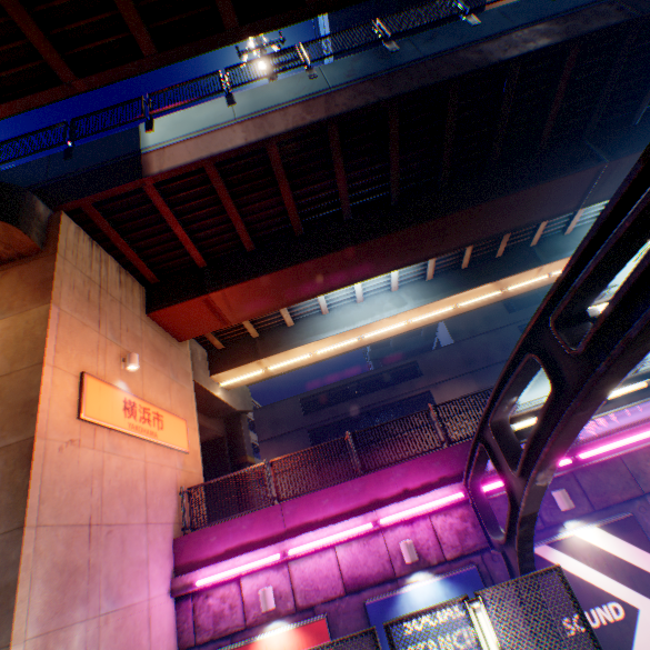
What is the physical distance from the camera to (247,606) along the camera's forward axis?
816 centimetres

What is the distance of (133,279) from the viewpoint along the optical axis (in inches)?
469

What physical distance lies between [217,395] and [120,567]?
378 inches

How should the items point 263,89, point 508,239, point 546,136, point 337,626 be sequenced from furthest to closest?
point 508,239, point 546,136, point 263,89, point 337,626

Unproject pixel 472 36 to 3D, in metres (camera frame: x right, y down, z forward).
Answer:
(4.26, -8.28, 10.37)

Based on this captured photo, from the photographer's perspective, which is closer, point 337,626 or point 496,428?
point 496,428

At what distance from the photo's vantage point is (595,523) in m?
7.68

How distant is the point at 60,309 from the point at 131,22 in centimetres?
598

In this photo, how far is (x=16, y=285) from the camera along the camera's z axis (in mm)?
8455

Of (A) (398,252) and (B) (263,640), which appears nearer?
(B) (263,640)

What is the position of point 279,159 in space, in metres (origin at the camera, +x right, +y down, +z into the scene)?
(-1.27, -4.65, 10.23)

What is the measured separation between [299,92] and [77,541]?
1191 cm

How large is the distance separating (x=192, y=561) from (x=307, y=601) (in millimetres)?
3063

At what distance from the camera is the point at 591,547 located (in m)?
7.49

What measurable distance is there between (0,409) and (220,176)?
7398 millimetres

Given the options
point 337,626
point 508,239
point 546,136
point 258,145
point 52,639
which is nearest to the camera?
point 52,639

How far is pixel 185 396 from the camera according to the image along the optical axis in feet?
41.4

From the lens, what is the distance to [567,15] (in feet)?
33.3

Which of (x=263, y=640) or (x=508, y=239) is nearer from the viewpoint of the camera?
(x=263, y=640)

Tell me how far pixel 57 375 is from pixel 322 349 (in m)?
11.4

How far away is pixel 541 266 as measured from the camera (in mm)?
16487

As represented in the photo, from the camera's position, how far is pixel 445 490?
27.7ft

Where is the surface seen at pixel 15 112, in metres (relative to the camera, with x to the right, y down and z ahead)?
(-6.52, -4.46, 7.83)
